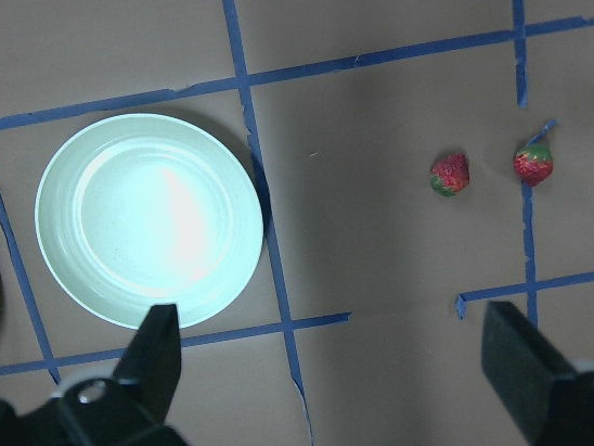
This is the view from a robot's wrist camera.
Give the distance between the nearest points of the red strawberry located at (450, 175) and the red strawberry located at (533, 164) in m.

0.04

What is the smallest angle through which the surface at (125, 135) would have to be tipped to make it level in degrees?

25

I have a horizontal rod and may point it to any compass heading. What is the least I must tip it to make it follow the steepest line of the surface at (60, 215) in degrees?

28

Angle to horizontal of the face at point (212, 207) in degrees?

6

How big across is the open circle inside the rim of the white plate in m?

0.19

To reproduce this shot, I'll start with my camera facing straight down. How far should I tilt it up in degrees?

19

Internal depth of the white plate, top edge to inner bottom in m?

0.02

